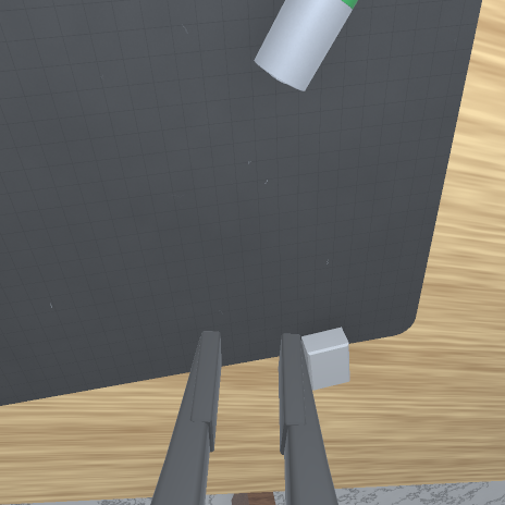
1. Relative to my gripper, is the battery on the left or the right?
right
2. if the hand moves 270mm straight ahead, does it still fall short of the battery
no
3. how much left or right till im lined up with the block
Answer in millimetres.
49mm to the right
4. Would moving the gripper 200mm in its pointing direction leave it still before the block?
no
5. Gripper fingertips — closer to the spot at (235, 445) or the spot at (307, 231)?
the spot at (307, 231)
